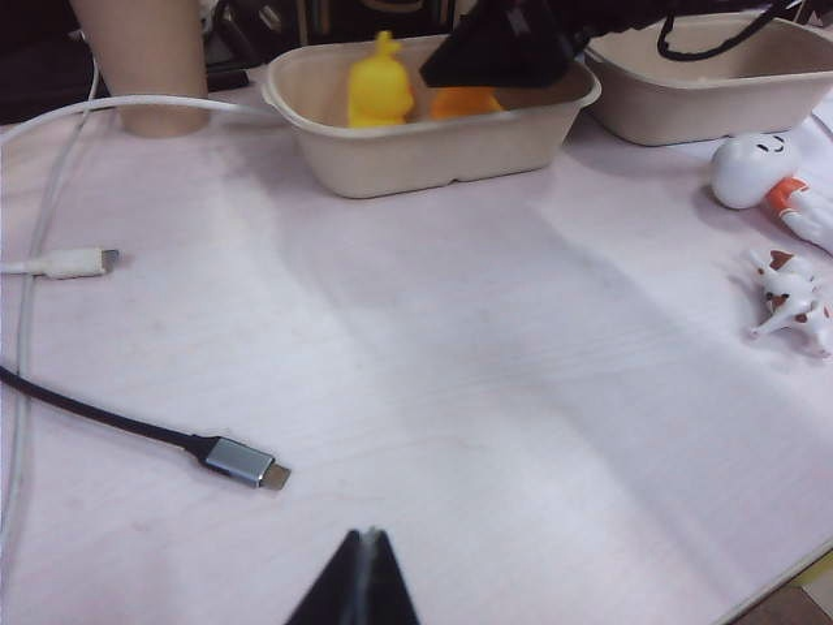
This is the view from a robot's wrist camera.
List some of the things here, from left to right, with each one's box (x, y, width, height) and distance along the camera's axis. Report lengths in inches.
- brown paper cup: [70, 0, 138, 137], 12.6 in
- beige rectangular container: [263, 35, 337, 163], 13.6 in
- yellow toy figure: [348, 31, 66, 97], 13.2 in
- yellow toy figure: [431, 86, 73, 34], 13.6 in
- beige rectangular container: [586, 14, 247, 132], 14.0 in
- white smiling figurine: [711, 134, 122, 120], 12.5 in
- white dog figurine: [748, 250, 85, 108], 10.9 in

